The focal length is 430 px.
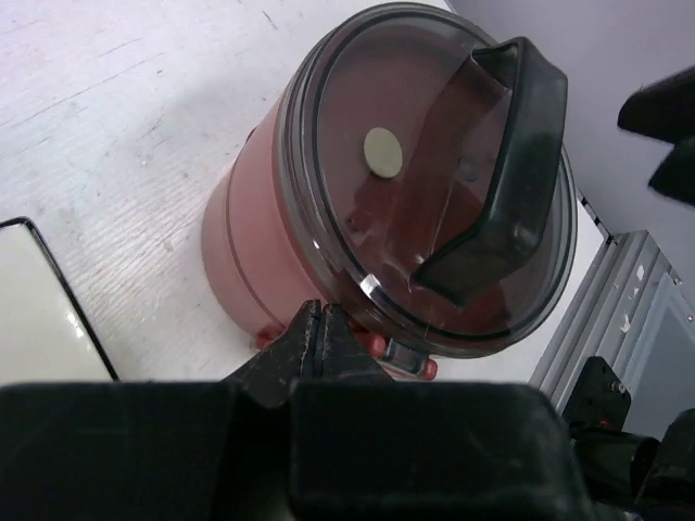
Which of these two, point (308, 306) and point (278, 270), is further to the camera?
point (278, 270)

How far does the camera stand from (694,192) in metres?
0.111

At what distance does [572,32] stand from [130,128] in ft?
1.354

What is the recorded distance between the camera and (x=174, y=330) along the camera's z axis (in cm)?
24.7

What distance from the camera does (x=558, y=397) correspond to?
0.398 meters

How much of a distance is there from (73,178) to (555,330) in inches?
16.33

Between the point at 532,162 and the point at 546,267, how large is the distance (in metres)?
0.062

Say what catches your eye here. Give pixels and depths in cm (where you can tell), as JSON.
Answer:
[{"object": "red side clasp", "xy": [407, 356], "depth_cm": 15.8}, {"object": "dark see-through lid", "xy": [429, 185]}]

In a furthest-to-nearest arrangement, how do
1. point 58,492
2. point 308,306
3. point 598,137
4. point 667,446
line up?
point 598,137, point 667,446, point 308,306, point 58,492

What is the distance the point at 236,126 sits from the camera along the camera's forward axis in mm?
287

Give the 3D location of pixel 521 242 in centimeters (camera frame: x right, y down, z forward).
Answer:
(5.4, -0.7, 12.6)

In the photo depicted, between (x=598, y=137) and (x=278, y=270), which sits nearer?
(x=278, y=270)

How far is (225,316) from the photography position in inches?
10.36

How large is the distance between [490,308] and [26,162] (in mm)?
245

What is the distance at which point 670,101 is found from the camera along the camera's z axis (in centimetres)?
13.8

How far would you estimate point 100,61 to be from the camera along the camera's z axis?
252 millimetres

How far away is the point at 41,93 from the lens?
23.5 cm

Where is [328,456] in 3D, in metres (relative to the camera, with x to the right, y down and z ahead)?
(-0.001, 0.014, 0.031)
